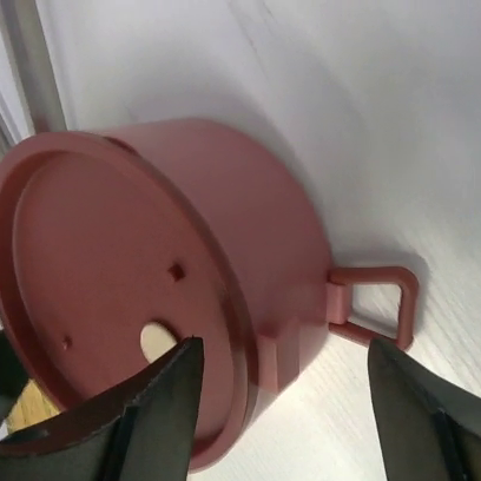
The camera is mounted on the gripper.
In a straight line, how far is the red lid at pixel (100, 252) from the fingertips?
The fingertips are 3 in from the red lid at pixel (100, 252).

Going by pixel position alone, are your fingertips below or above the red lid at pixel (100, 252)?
The fingertips appear below the red lid at pixel (100, 252) in the picture.

